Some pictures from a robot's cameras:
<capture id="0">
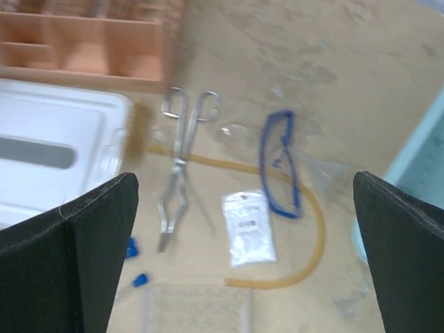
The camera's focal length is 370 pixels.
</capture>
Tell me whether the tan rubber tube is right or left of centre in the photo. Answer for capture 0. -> right
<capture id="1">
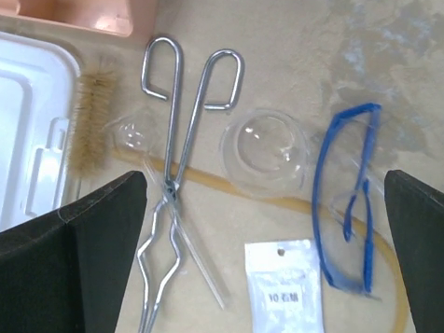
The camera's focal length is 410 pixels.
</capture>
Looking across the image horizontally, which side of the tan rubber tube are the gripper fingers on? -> right
